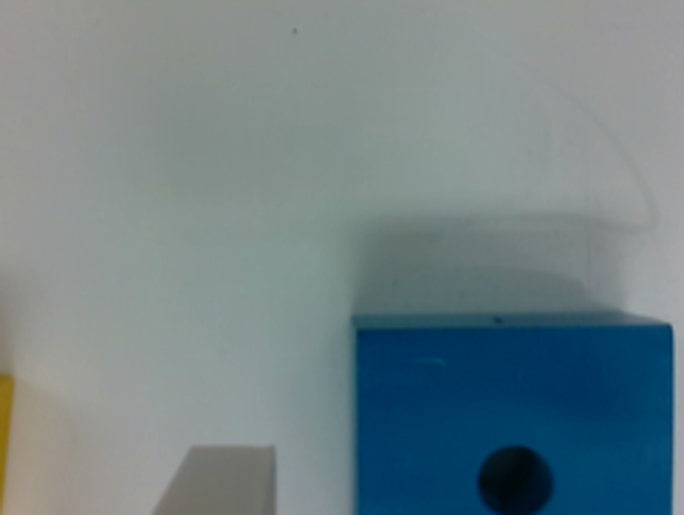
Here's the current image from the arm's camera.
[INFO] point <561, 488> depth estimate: 19.5 centimetres
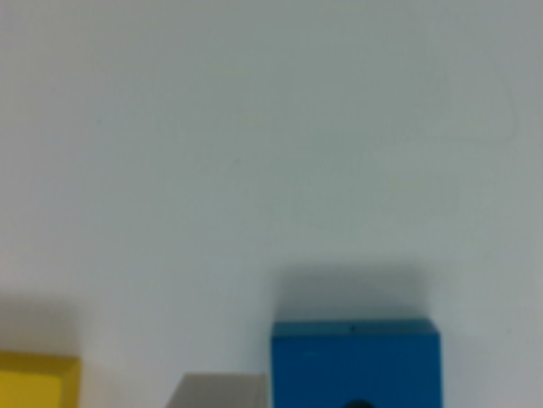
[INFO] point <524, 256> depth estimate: 36.9 centimetres
